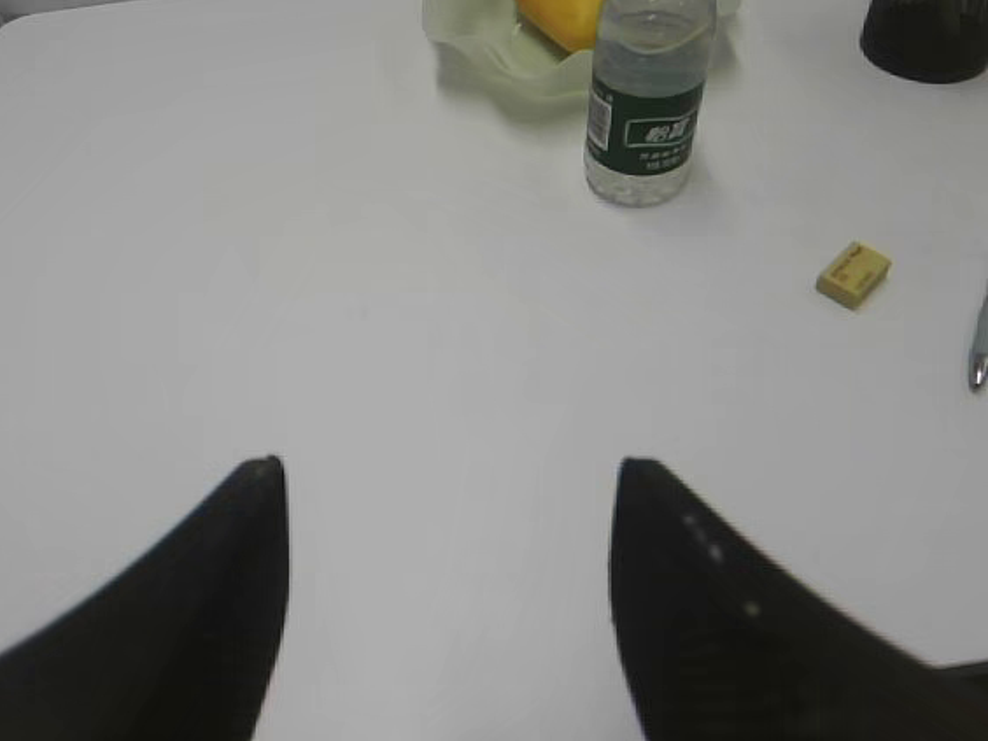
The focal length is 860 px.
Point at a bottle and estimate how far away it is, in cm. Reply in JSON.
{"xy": [656, 39], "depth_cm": 41.3}
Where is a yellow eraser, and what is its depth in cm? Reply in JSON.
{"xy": [853, 275], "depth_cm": 42.9}
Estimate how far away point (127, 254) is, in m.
0.498
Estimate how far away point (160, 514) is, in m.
0.386
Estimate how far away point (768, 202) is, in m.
0.482
